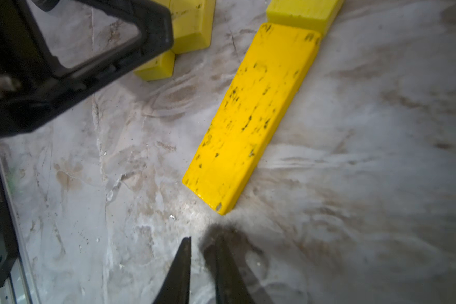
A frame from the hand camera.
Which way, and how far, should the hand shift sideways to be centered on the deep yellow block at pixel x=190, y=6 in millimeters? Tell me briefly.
Something like 10 millimetres left.
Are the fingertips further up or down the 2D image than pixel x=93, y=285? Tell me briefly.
The fingertips are further up in the 2D image.
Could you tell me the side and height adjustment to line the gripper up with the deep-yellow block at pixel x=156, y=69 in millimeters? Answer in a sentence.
The offset is 35 millimetres left and 78 millimetres up.
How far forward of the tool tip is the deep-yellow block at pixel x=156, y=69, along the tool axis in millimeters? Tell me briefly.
Estimated 72 millimetres.
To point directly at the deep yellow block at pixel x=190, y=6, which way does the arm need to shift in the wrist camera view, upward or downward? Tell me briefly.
Should be up.
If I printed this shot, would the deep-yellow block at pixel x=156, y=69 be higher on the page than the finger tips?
Yes.
